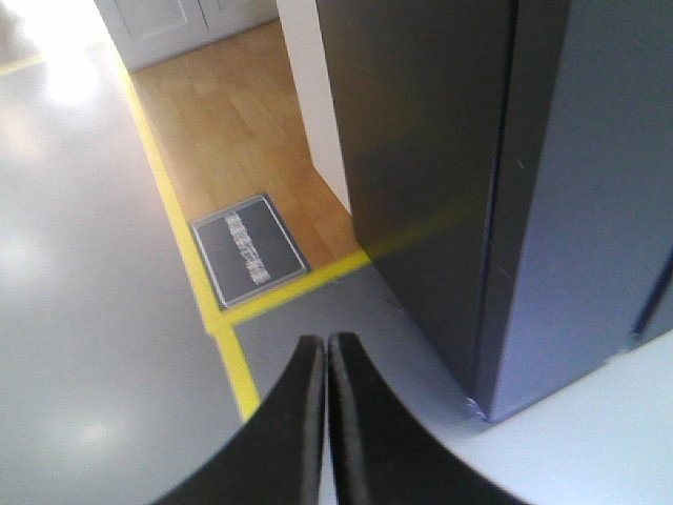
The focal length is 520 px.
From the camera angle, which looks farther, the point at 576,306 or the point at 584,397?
the point at 584,397

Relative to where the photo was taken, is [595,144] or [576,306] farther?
[576,306]

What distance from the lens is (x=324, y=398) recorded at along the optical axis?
8.8cm

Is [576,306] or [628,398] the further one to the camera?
[628,398]

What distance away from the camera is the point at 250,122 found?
2169 mm

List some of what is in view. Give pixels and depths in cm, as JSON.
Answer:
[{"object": "fridge", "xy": [547, 210], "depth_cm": 68.7}]

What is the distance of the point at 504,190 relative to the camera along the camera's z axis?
70.2 centimetres

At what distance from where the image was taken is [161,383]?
1.397 metres

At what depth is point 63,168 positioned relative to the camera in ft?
7.149

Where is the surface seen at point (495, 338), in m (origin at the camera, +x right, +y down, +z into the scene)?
(0.298, 0.192, 0.915)

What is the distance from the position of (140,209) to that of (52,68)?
1497mm

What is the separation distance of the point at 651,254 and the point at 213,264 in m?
1.184

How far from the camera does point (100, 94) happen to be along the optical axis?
8.418ft

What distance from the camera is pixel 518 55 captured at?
0.565 metres

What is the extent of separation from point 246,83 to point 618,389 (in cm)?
188.7

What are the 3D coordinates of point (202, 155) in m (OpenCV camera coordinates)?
(-0.491, -0.294, 2.071)

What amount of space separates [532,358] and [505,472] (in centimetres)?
30.5

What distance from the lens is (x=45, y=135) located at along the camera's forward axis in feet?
7.850
